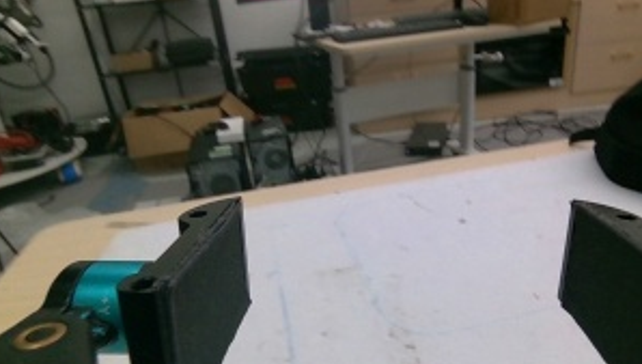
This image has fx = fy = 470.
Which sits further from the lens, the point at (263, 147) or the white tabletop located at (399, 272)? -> the point at (263, 147)
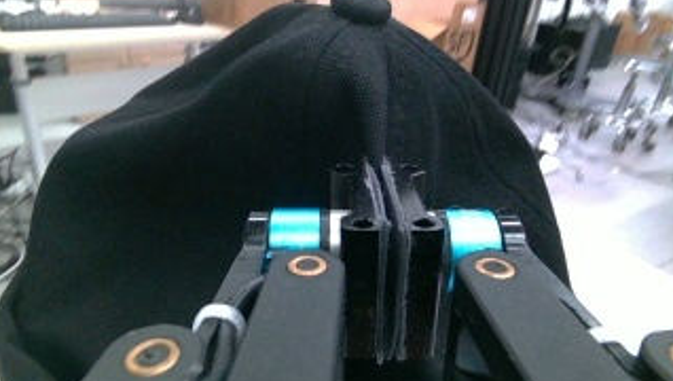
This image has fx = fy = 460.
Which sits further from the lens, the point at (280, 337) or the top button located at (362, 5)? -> the top button located at (362, 5)
